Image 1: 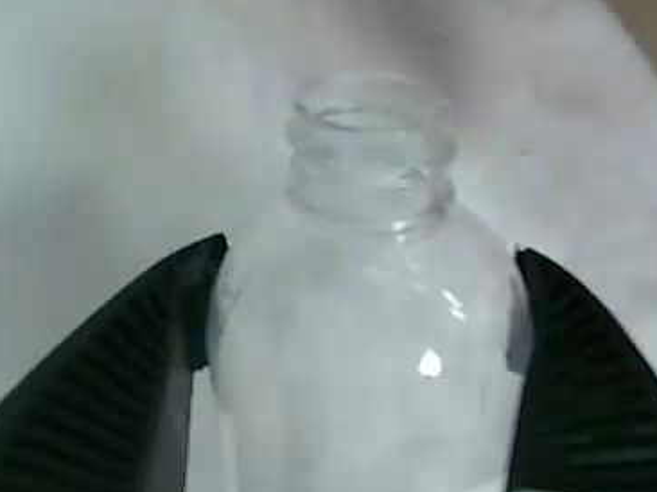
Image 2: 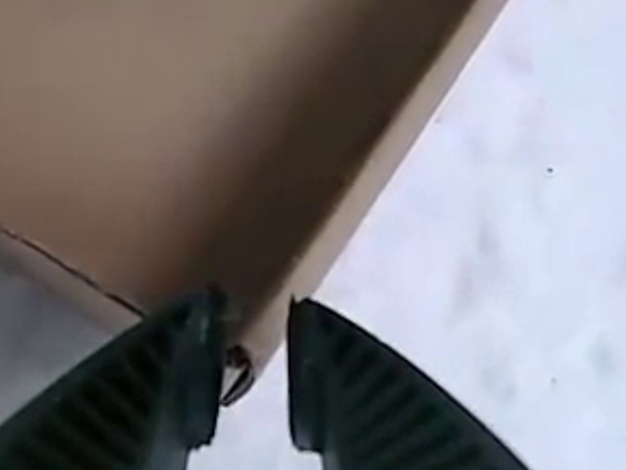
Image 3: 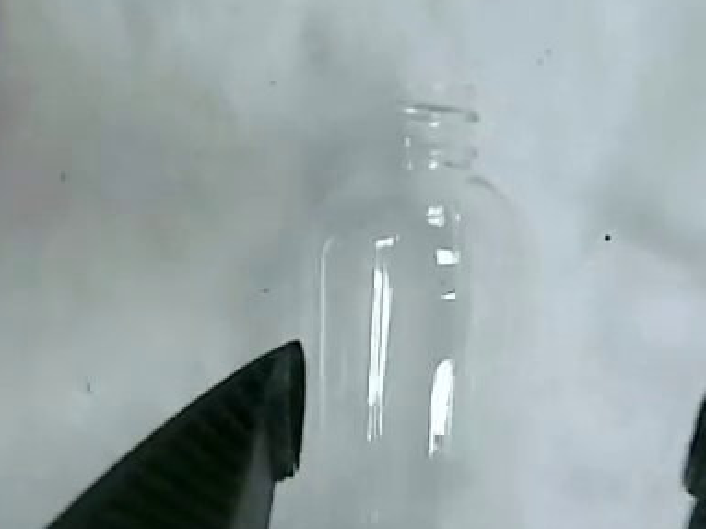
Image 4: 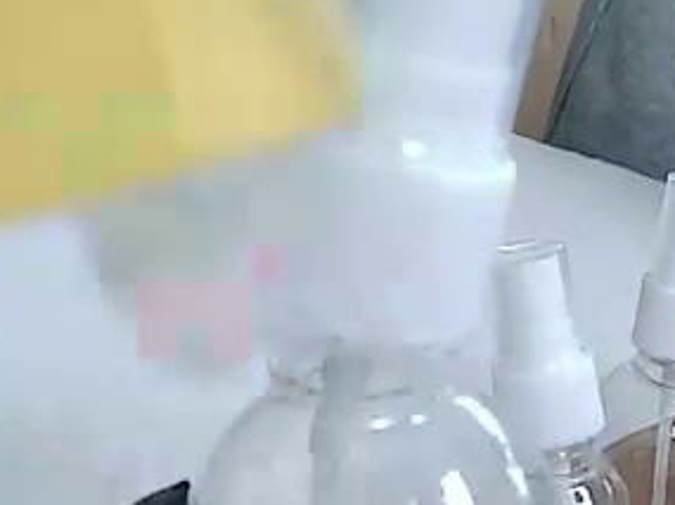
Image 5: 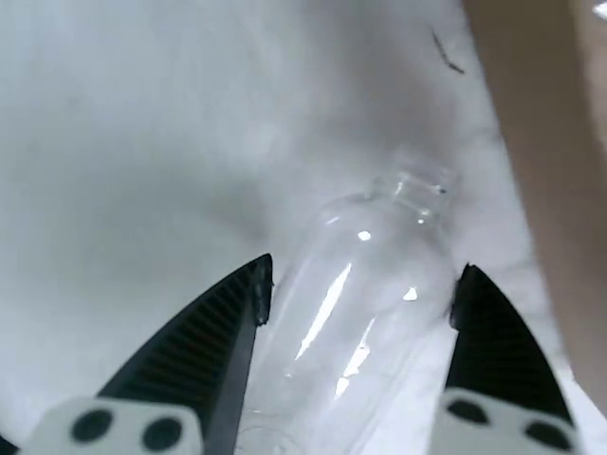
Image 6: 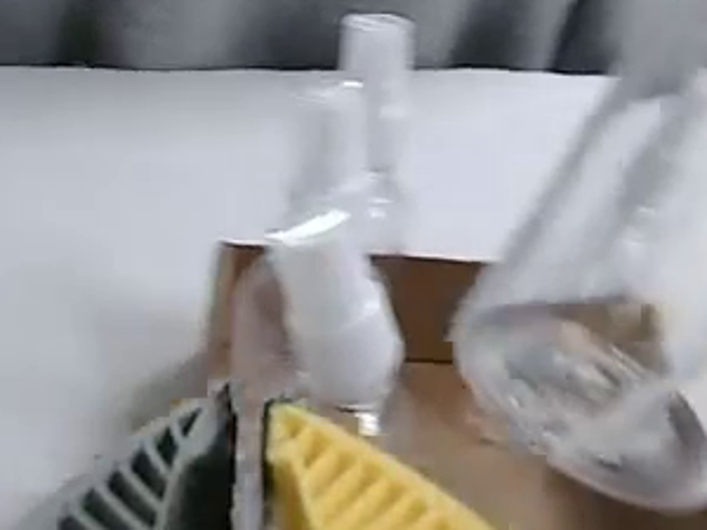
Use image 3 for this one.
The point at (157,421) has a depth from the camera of 17.6 cm.
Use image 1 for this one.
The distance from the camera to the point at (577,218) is 15.6 cm.
